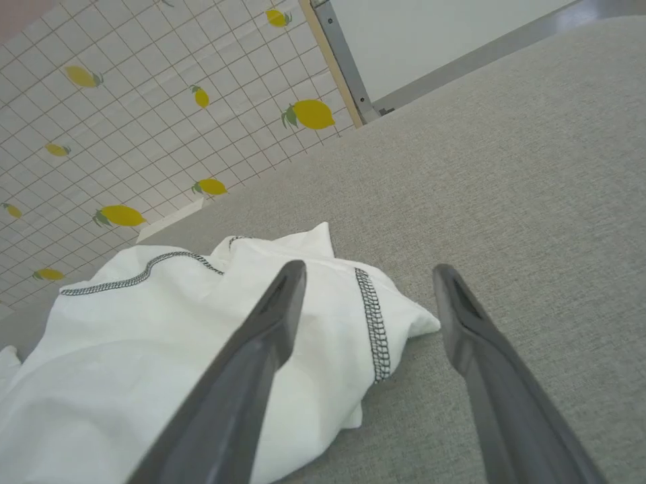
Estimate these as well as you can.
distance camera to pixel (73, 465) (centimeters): 17
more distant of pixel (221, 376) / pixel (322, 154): pixel (322, 154)
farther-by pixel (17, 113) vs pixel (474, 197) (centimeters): 54
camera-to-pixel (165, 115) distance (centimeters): 79
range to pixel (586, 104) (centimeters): 23
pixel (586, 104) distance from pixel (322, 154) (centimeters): 23
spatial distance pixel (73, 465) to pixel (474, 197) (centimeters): 27
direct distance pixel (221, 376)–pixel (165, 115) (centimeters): 86
